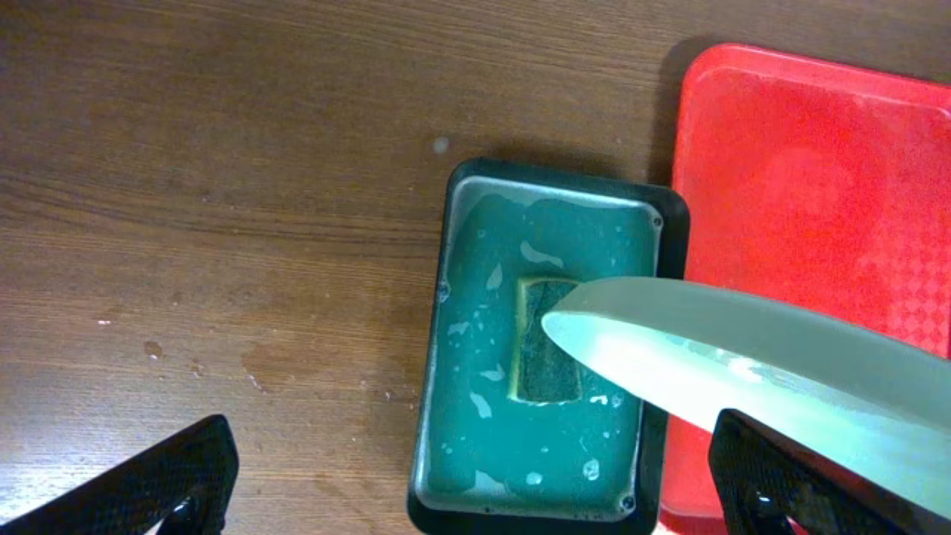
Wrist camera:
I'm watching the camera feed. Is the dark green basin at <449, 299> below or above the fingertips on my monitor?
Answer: above
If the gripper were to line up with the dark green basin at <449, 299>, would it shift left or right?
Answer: left
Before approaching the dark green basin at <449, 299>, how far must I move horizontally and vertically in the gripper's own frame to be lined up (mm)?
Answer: left by 22 and down by 115
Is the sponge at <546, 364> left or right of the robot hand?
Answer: right
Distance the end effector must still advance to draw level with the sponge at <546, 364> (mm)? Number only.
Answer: 223
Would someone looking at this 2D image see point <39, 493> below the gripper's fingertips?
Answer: yes
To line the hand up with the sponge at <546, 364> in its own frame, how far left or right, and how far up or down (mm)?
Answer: right by 51 and down by 152
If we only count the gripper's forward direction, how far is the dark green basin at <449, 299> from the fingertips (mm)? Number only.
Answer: 257
